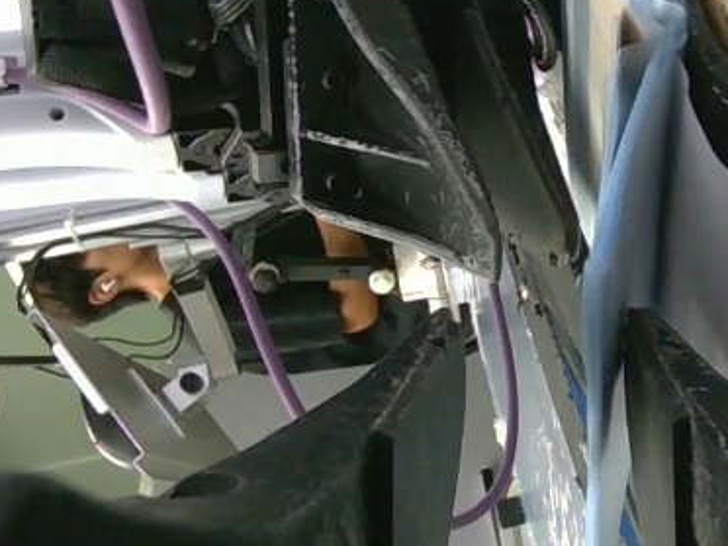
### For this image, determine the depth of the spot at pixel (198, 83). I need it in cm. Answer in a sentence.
The spot at pixel (198, 83) appears at a camera distance of 32.9 cm.

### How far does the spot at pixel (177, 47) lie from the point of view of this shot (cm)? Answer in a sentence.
Along the camera's viewing axis, the spot at pixel (177, 47) is 30.5 cm out.

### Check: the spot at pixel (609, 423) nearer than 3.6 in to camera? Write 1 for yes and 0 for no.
0

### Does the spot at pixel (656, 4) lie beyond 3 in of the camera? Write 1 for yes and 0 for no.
1

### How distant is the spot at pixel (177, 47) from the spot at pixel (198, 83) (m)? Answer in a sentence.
The vector from the spot at pixel (198, 83) to the spot at pixel (177, 47) has a length of 0.025 m.

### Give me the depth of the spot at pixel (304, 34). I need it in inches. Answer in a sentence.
Measured from the camera, the spot at pixel (304, 34) is 9.4 in away.

